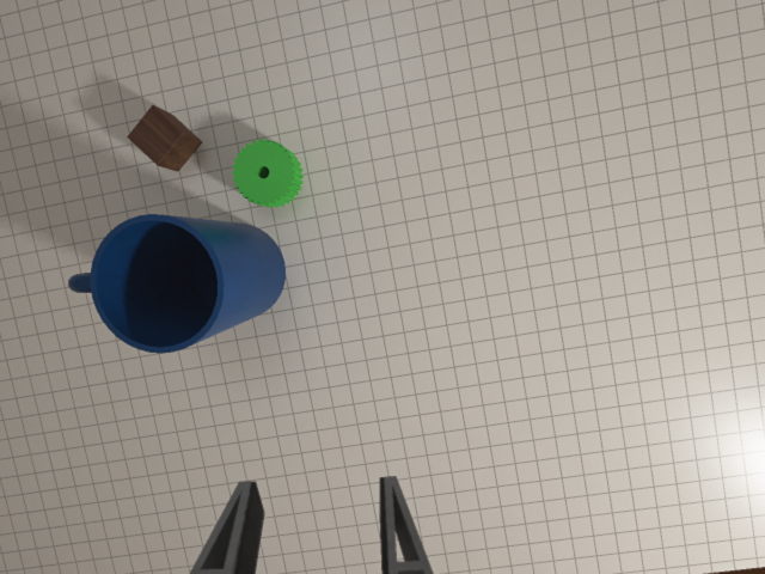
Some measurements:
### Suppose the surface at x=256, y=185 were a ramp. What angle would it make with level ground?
About 0 deg.

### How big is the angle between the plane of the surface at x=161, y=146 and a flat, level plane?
About 1 deg.

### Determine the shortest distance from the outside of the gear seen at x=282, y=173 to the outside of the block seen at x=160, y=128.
About 3 centimeters.

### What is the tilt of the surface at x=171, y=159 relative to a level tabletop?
About 89 deg.

